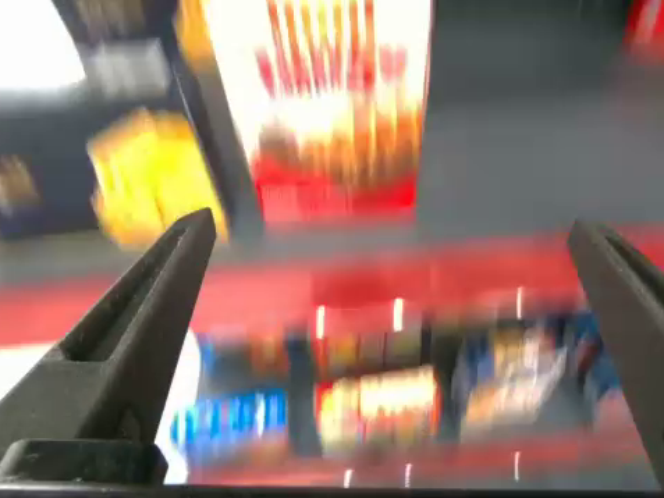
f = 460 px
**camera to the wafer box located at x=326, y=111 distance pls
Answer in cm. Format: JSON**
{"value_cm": 22.6}

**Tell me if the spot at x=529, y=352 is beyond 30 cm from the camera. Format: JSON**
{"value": true}

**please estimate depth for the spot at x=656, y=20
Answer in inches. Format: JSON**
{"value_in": 15.5}

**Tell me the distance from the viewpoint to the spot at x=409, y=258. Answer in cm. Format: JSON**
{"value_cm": 25.7}

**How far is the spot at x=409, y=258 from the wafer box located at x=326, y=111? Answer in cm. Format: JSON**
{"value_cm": 9.2}

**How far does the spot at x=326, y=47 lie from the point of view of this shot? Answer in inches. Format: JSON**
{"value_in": 8.0}

